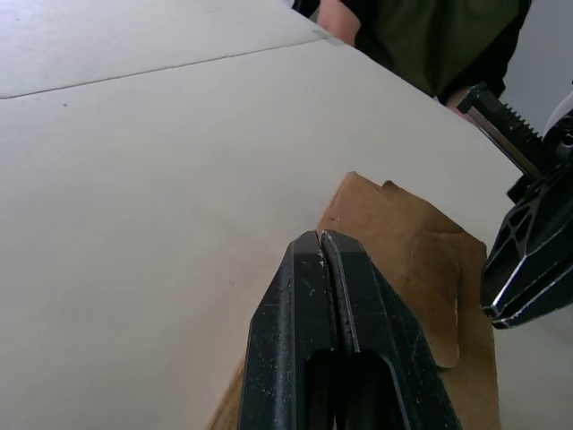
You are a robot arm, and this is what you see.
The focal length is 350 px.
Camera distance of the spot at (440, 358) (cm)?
around 10 cm
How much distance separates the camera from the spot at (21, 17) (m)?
around 0.26 m
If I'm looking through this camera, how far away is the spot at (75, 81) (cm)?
around 23 cm
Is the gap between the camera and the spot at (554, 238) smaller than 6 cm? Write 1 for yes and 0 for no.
0
